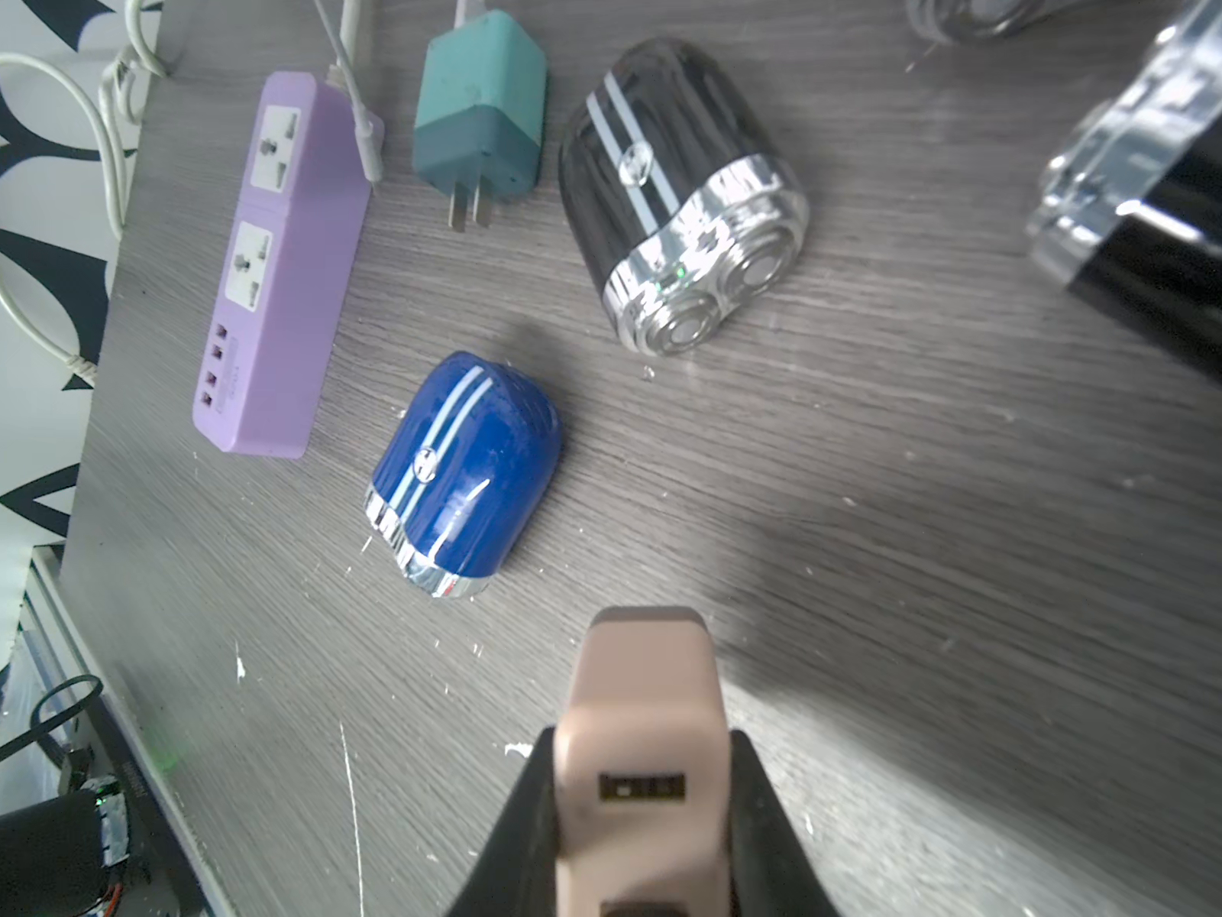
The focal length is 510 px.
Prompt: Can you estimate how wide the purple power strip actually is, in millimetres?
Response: 55 millimetres

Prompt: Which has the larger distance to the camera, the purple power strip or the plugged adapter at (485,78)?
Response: the purple power strip

